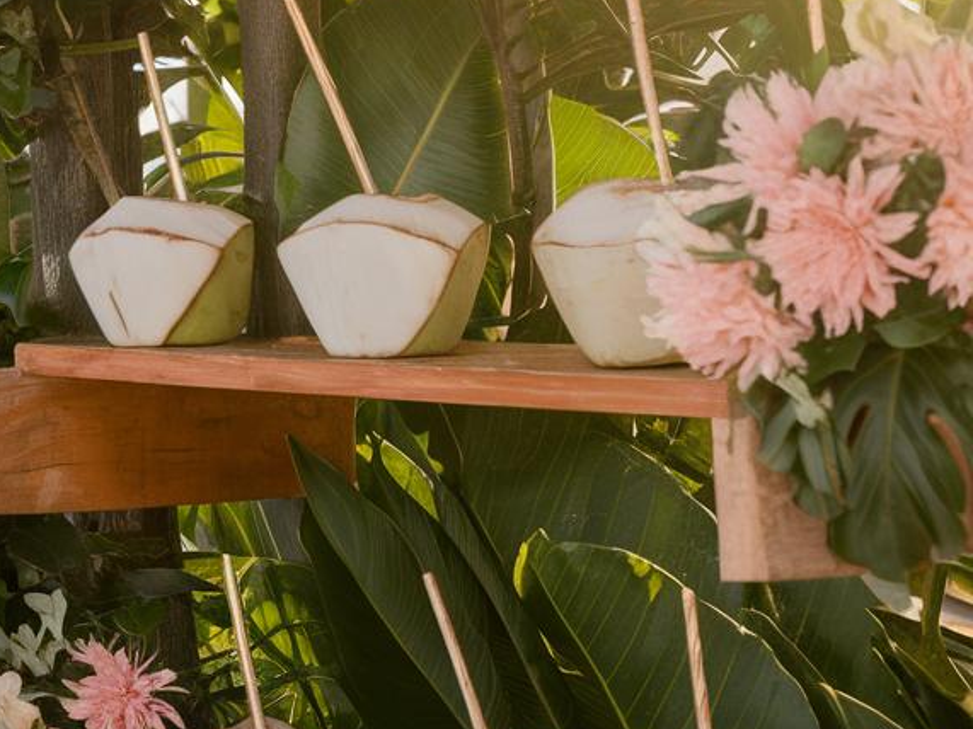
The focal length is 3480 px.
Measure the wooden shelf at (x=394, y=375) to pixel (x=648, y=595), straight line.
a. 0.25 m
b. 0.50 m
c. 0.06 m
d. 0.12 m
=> a.
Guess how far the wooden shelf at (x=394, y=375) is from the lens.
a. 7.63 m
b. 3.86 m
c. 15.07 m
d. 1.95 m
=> d.
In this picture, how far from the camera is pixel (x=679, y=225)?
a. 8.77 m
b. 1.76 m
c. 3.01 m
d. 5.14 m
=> b.
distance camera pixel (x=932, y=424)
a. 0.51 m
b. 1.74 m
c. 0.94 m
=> b.
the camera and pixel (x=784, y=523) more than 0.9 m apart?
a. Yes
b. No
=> a.
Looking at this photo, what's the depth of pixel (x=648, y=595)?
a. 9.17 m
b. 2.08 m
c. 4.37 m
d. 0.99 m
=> b.
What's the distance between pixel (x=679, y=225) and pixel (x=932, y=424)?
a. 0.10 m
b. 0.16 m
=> b.
